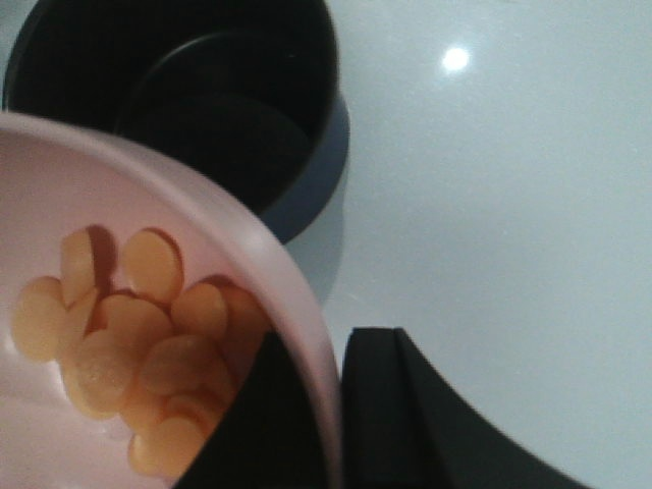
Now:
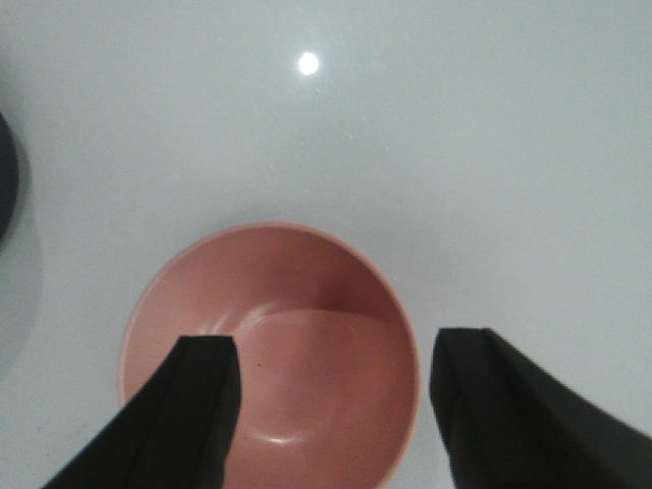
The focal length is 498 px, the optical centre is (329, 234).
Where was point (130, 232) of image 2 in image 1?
[443, 258]
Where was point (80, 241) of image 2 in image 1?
[388, 250]
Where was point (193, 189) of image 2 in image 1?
[521, 234]
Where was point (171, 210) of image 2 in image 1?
[492, 249]
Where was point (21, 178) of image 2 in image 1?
[340, 166]
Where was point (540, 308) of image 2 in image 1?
out of view
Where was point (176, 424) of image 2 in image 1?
on the gripper
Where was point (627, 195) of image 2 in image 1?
out of view
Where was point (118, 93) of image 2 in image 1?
[460, 106]
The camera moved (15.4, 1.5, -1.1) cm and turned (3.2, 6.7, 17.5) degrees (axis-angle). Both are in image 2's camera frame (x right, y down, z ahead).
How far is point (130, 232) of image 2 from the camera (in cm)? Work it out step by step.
Same point in image 1: (443, 258)
Lens distortion: small
Corrected for the turn = (443, 258) rotated by (-3.2, -6.7, -17.5) degrees = (390, 259)
Disparity in x = 390 - 130 = 260 px
Pixels from centre = 390 - 329 = 61 px
Depth = (focal length × move right - pixels from centre × move ahead) / disparity = (498 × 15.4 - 61 × (-1.1)) / 260 = (7669.2 - (-67.1)) / 260 = 7736.3 / 260 = 29.8 cm
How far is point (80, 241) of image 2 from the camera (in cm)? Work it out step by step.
Same point in image 1: (388, 250)
Lens distortion: small
Corrected for the turn = (388, 250) rotated by (-3.2, -6.7, -17.5) degrees = (337, 268)
Disparity in x = 337 - 80 = 257 px
Pixels from centre = 337 - 329 = 8 px
Depth = (focal length × move right - pixels from centre × move ahead) / disparity = (498 × 15.4 - 8 × (-1.1)) / 257 = (7669.2 - (-8.8)) / 257 = 7678 / 257 = 29.9 cm
